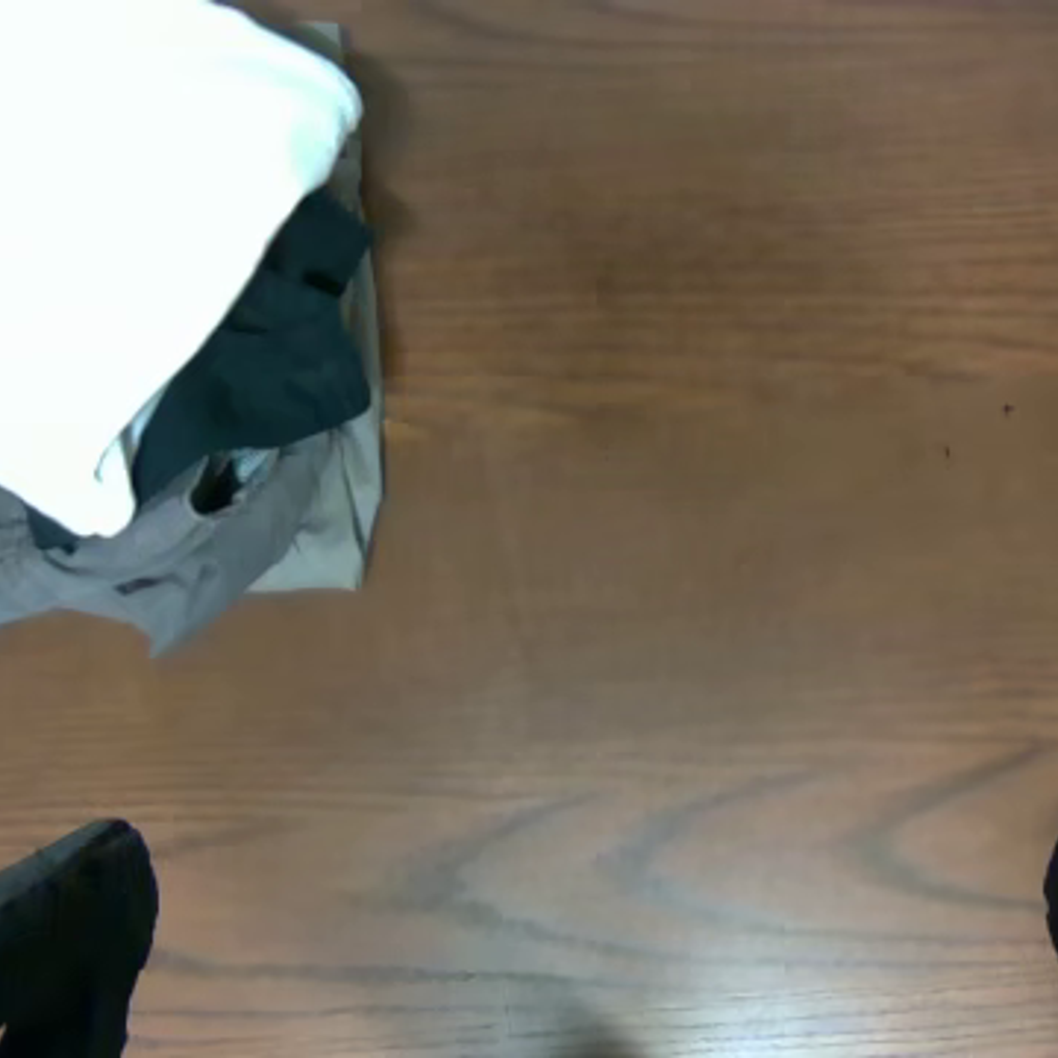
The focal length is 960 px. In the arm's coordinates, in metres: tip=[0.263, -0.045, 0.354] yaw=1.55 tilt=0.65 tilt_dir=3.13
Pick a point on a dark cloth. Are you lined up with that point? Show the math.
Dark cloth: at (265, 392)
Going straight down, the gripper lands at: (605, 751)
Gap right in the image ≈ -0.143 m
Gap up in the image ≈ 0.148 m
Image right, in the arm's axes = (cos(yaw), sin(yaw)) = (cos(1.55), sin(1.55)) = (0.021, 1.000)
Image up, in the arm's axes = (-sin(yaw), cos(yaw)) = (-1.000, 0.021)
Move = gap right * image right + gap up * image up = -0.143 * (0.021, 1.000) + 0.148 * (-1.000, 0.021) = (-0.151, -0.140) m
Target = tip + move = (0.263, -0.045) + (-0.151, -0.140) = (0.112, -0.185) m
Distance to move = sqrt((-0.151)^2 + (-0.140)^2) = 0.206 m
Lined up (within 0.02 m)? 0.206 >= 0.02, so no
